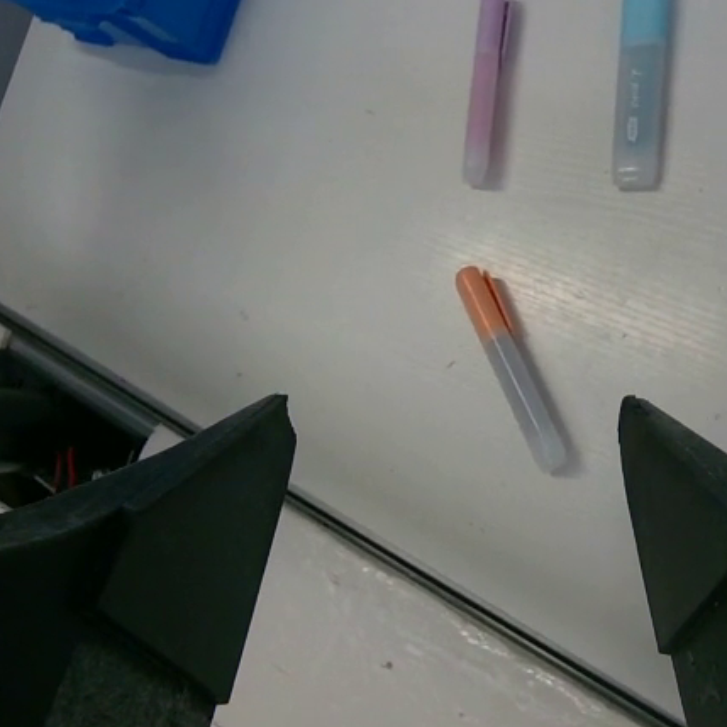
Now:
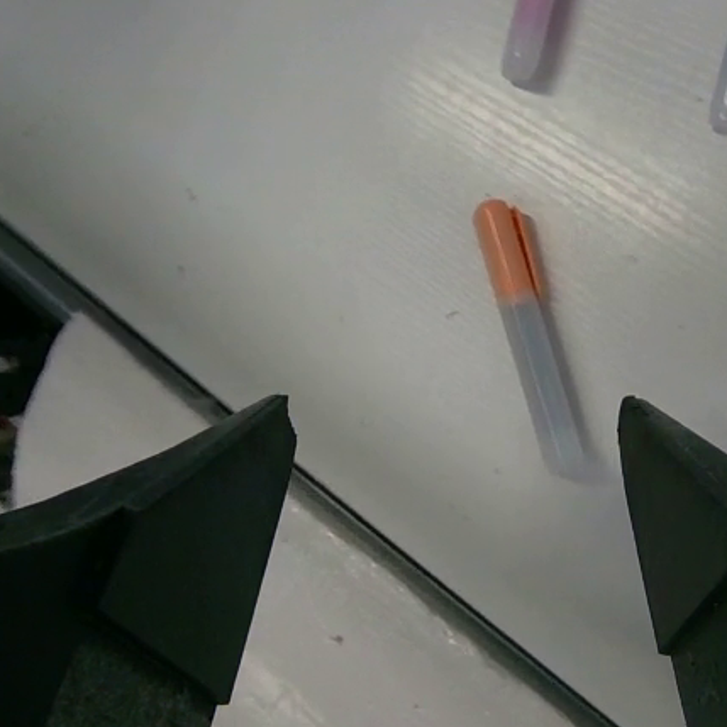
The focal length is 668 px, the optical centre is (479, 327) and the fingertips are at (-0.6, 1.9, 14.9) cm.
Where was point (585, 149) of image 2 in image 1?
[531, 222]
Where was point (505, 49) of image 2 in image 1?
[463, 164]
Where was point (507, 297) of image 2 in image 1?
[487, 336]
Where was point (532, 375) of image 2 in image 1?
[516, 393]
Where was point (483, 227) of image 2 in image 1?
[462, 288]
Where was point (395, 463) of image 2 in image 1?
[420, 497]
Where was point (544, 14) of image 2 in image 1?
[486, 133]
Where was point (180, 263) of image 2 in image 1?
[238, 371]
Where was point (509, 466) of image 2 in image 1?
[512, 478]
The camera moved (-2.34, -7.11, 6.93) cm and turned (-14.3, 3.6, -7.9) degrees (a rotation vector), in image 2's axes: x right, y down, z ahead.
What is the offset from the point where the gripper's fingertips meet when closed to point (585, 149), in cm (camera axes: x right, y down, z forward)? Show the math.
In image 1: (531, 222)
Lens distortion: small
Without the rotation = (531, 222) rotated by (14.3, -3.6, 7.9) degrees = (518, 48)
Parallax in y = 48 − 149 = -101 px
Pixels from centre = 48 − 327 = -279 px
Depth = (focal length × move down − pixels from centre × move ahead) ÷ parallax = (668 × (-7.11) − (-279) × 6.93) ÷ (-101) = (-4749.48 − (-1933.47)) ÷ (-101) = -2816.01 ÷ (-101) = 27.9 cm
Right of the camera = (x − centre x) × depth ÷ focal length = (585 − 479) × 27.9 ÷ 668 = 4.4 cm
Down from the camera = (y − centre y) × depth ÷ focal length = (149 − 327) × 27.9 ÷ 668 = -7.4 cm
Offset = (right, down, depth) − fingertips = (4.4, -7.4, 27.9) − (-0.6, 1.9, 14.9) = (5.0, -9.3, 13.0) cm
Between the fingers? no
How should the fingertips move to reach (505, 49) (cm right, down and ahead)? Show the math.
In image 1: (463, 164)
Lens distortion: small
Without the rotation = (463, 164) rotated by (14.3, -3.6, 7.9) degrees = (454, -32)
Parallax in y = -32 − 49 = -81 px
Pixels from centre = -32 − 327 = -359 px
Depth = (focal length × move down − pixels from centre × move ahead) ÷ parallax = (668 × (-7.11) − (-359) × 6.93) ÷ (-81) = (-4749.48 − (-2487.87)) ÷ (-81) = -2261.61 ÷ (-81) = 27.9 cm
Right of the camera = (x − centre x) × depth ÷ focal length = (505 − 479) × 27.9 ÷ 668 = 1.1 cm
Down from the camera = (y − centre y) × depth ÷ focal length = (49 − 327) × 27.9 ÷ 668 = -11.6 cm
Offset = (right, down, depth) − fingertips = (1.1, -11.6, 27.9) − (-0.6, 1.9, 14.9) = (1.7, -13.5, 13.0) cm
Between the fingers? no
